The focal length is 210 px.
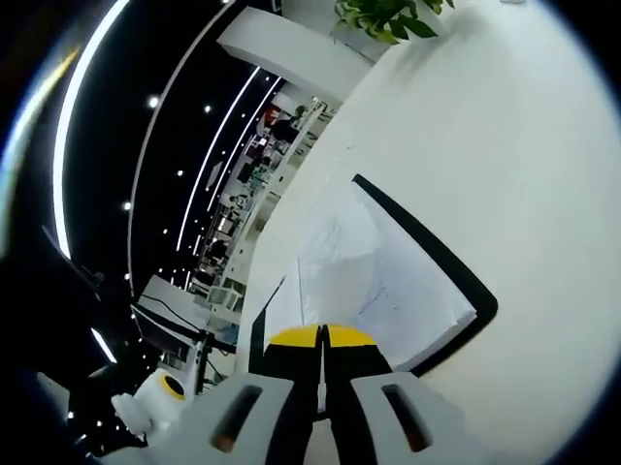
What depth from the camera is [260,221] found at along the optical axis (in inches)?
129.31

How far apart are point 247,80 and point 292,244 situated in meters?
5.26

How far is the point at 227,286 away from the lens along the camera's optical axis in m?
3.10

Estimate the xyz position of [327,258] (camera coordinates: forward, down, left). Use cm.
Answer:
(30.0, 3.0, -1.3)

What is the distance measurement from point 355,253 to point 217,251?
5032mm

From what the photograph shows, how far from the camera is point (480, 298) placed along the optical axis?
3.94 inches

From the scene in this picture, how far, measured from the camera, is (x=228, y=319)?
3198mm

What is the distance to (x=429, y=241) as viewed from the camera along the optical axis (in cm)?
16.2

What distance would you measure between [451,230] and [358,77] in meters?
2.89

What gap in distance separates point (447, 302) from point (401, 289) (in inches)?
1.86

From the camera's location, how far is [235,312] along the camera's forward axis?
3173 millimetres

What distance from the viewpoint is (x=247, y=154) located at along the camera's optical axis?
4691mm

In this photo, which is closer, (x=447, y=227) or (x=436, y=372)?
(x=436, y=372)

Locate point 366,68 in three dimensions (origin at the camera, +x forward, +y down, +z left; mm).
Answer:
(2010, -2293, -648)

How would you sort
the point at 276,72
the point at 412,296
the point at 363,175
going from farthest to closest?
1. the point at 276,72
2. the point at 363,175
3. the point at 412,296

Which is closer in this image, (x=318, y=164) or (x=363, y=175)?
(x=363, y=175)

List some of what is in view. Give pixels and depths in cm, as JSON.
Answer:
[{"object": "printed page", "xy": [388, 281], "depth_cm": 17.4}]

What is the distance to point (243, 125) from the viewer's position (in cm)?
542.3
